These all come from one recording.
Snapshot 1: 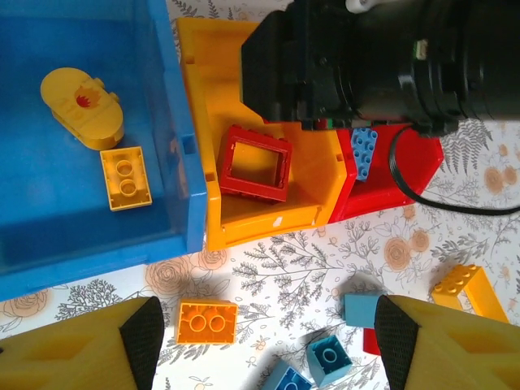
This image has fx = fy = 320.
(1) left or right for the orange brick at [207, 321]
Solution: left
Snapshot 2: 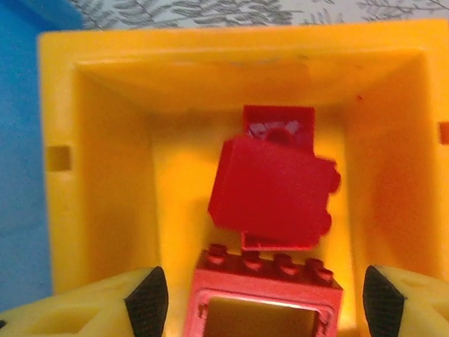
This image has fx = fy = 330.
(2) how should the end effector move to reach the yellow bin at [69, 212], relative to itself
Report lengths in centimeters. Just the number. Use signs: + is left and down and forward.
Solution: 5.3, -2.1, 0.5
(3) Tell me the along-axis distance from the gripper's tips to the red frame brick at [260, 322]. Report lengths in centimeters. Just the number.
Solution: 4.5
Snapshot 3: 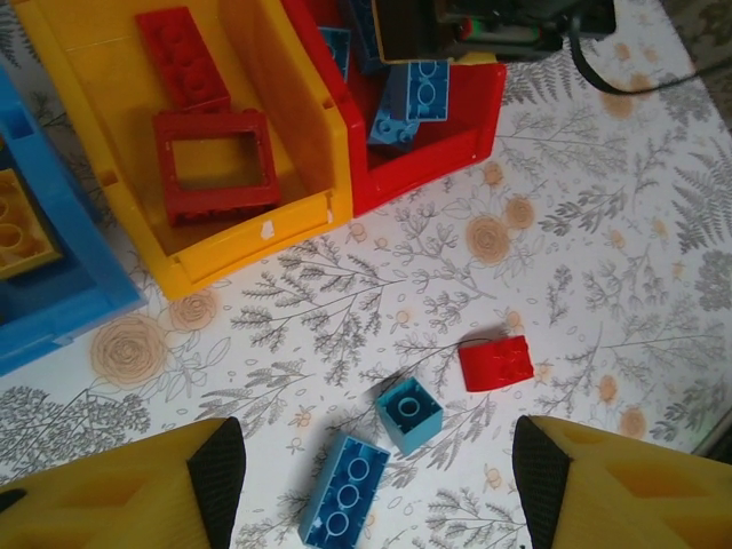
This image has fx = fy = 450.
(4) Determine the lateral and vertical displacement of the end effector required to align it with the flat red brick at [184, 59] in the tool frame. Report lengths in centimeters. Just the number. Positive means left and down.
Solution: 11.6, -7.3
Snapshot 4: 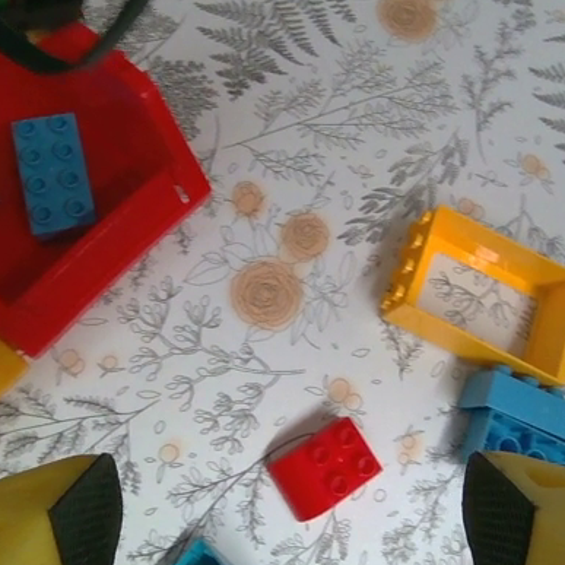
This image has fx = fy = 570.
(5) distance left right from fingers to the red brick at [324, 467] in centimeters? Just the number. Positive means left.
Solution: -1.9
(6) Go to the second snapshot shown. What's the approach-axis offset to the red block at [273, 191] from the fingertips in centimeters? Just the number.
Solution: 2.9
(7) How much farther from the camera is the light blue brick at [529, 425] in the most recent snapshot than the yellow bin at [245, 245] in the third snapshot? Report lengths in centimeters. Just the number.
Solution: 4.2
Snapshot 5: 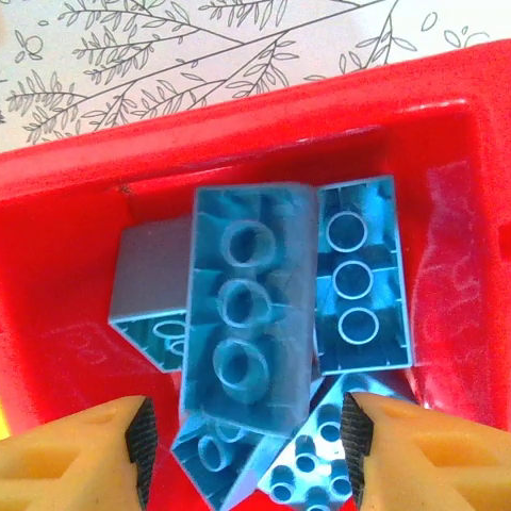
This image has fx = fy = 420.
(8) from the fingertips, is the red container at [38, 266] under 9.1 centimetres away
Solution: Yes.
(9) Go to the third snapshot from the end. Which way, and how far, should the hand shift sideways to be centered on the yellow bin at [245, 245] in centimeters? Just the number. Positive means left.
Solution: 7.2
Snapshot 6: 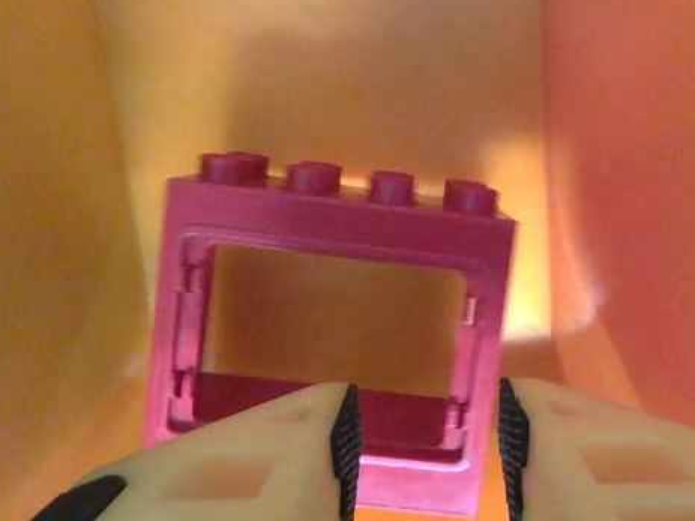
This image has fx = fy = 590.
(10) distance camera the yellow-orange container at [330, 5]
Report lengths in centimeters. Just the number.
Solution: 13.1
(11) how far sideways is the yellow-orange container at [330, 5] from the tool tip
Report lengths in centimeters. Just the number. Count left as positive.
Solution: 2.1
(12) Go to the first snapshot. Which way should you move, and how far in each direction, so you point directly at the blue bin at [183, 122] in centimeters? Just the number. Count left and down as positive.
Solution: 5.0, -2.8
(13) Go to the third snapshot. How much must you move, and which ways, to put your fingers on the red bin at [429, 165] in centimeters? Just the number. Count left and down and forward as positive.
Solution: -3.7, -0.8, 23.1
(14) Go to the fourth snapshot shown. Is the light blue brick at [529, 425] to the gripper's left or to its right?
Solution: right
